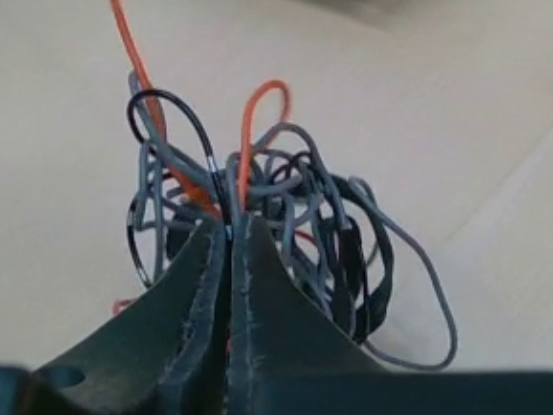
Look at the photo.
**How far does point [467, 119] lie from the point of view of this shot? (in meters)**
0.29 meters

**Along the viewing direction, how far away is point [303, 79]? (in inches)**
13 inches

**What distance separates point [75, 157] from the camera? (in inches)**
13 inches

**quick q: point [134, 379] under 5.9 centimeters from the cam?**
no

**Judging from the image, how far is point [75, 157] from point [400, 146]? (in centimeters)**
14 centimeters

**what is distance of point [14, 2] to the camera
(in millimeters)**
400 millimeters

